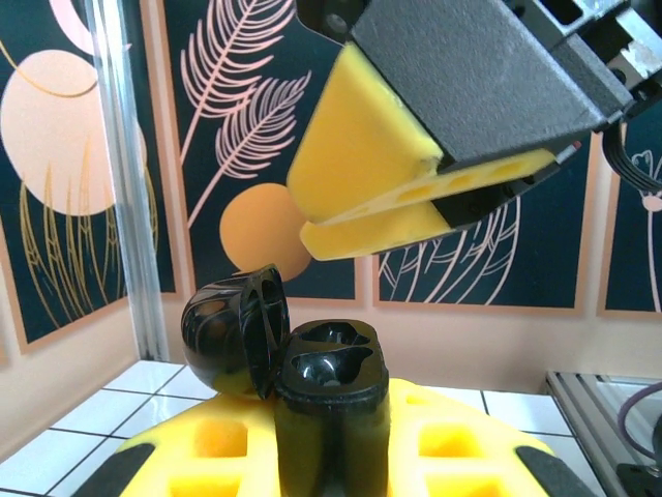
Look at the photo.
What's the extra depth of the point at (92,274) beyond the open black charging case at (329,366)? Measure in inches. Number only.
24.0
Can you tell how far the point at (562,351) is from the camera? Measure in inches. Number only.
25.9
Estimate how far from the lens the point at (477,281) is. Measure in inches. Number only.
26.2
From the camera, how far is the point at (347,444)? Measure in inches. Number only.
2.4
